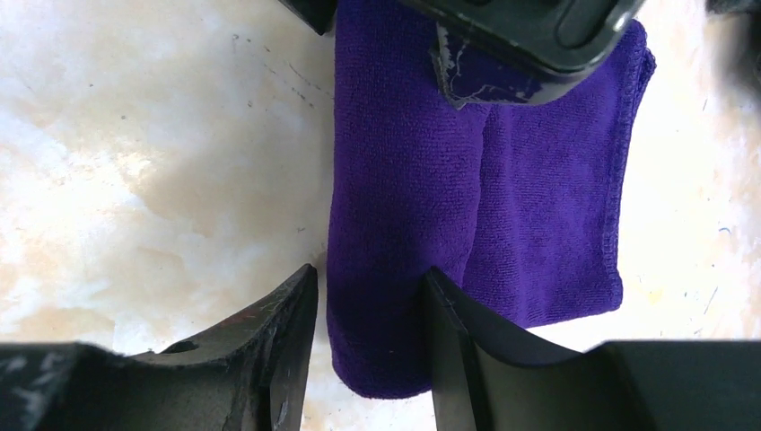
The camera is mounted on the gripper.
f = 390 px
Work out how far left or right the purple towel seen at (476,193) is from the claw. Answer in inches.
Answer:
right 1.5
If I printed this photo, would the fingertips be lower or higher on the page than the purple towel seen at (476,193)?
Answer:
lower
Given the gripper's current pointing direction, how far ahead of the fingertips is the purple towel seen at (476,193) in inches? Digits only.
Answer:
0.5
